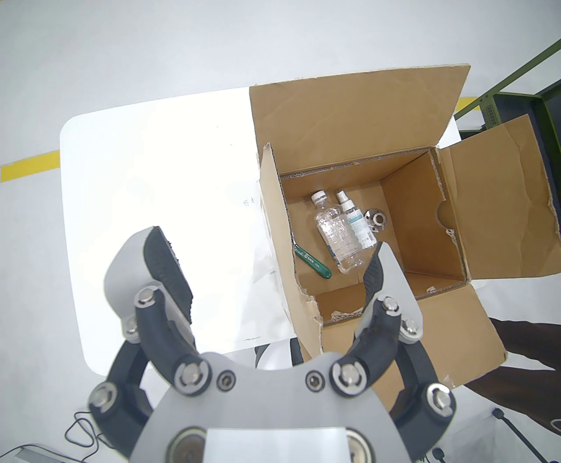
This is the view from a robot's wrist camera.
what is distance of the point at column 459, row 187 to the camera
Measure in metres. ~0.328 metres
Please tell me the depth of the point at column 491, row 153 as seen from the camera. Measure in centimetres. ~28.5 centimetres
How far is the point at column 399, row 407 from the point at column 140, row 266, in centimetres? ~11.4 centimetres
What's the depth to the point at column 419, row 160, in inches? ~14.6 inches
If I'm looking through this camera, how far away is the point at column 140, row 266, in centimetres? ~8.8 centimetres
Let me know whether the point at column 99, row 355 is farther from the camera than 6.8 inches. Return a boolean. true
